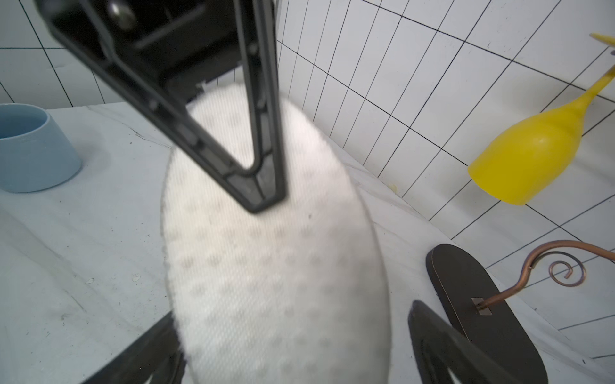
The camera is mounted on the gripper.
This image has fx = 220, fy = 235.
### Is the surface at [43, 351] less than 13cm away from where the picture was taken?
No.

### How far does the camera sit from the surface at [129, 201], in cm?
35.9cm, roughly.

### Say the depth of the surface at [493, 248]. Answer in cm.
Depth: 42.9cm.

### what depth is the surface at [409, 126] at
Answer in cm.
Close to 48.1cm.

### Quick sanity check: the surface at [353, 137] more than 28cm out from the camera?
Yes.

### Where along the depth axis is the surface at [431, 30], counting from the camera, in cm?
Roughly 40.7cm from the viewpoint.

